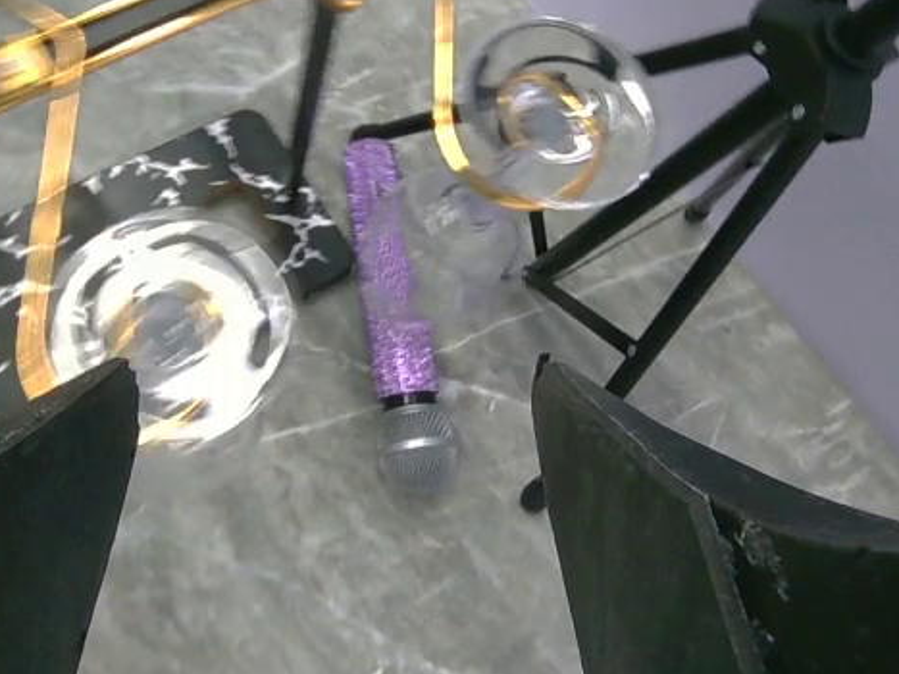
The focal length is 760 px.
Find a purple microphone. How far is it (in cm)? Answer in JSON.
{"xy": [416, 453], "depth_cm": 45.8}
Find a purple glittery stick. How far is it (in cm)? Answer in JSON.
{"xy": [399, 337], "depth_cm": 49.0}
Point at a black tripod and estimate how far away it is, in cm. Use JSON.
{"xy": [822, 49], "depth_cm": 29.3}
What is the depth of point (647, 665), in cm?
8.8
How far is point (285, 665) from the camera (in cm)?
44.8
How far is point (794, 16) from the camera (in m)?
0.299
